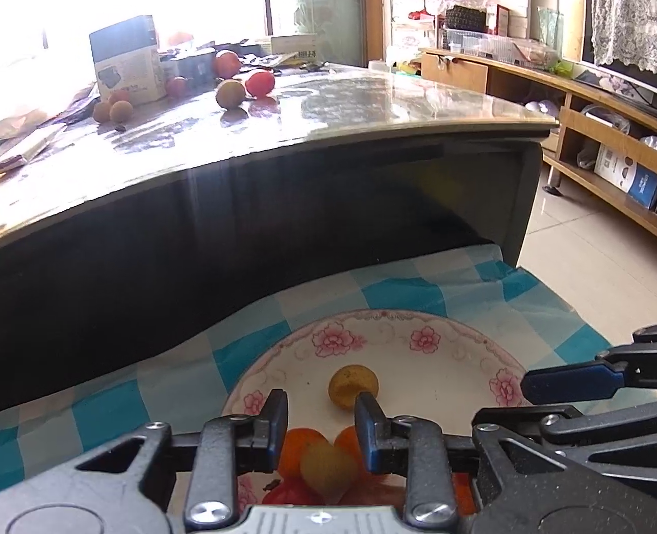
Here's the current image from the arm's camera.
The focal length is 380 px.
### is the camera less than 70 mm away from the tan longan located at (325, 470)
No

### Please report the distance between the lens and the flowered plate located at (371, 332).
About 23.9 cm

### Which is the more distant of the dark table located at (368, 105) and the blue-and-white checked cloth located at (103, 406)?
The dark table

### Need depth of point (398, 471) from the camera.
About 9.4 cm

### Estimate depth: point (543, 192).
About 112.6 cm

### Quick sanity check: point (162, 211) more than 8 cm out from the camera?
Yes

